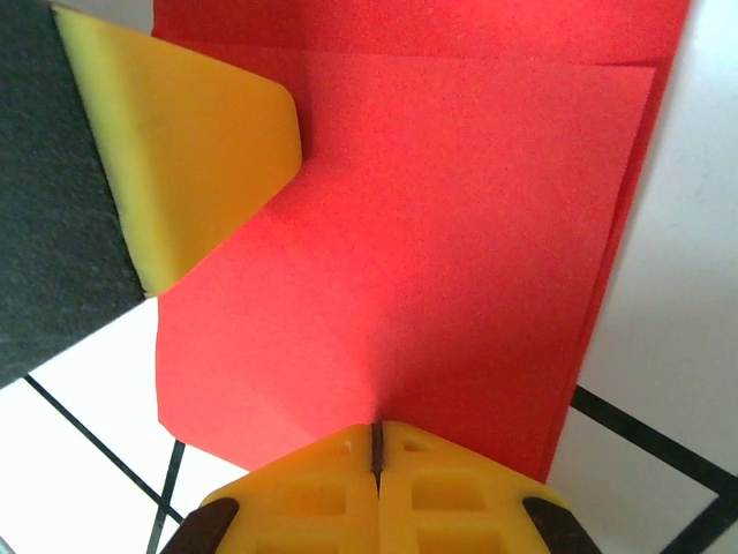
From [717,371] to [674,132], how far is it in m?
0.035

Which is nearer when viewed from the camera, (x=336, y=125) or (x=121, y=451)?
(x=336, y=125)

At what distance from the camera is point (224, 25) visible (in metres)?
0.089

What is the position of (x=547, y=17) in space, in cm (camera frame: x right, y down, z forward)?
(2.6, -3.8, 6.5)

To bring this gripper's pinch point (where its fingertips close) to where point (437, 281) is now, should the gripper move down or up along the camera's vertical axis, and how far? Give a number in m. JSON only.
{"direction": "up", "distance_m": 0.035}

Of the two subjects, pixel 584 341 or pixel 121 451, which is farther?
pixel 121 451

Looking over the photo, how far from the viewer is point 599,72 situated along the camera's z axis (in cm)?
6.4

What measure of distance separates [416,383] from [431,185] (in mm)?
37

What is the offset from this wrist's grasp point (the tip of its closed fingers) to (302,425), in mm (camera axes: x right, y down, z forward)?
(-17, -2, 11)

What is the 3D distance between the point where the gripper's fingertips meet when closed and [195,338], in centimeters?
5.4

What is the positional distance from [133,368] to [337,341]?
0.234 feet

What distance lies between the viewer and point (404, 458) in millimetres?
74

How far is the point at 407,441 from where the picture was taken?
82 millimetres

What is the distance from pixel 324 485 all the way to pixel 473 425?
0.030m

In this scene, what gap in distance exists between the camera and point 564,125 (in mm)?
67

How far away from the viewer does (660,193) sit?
6.4 cm

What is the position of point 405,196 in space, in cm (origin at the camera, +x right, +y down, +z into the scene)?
(0.6, -1.5, 8.0)

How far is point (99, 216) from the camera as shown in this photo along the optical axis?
0.056m

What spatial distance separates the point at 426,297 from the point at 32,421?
0.532 ft

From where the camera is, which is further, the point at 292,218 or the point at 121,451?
the point at 121,451

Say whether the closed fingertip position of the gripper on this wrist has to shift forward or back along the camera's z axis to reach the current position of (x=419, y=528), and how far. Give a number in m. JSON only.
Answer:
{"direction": "back", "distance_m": 0.036}

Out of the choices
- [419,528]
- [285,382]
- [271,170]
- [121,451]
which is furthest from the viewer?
[121,451]

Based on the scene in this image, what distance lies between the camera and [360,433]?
84 mm

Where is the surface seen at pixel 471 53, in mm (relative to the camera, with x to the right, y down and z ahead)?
(16, -36, 71)

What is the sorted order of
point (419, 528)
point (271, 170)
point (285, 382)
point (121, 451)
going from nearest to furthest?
point (419, 528), point (271, 170), point (285, 382), point (121, 451)

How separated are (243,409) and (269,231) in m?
0.046

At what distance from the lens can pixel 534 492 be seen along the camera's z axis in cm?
6.4
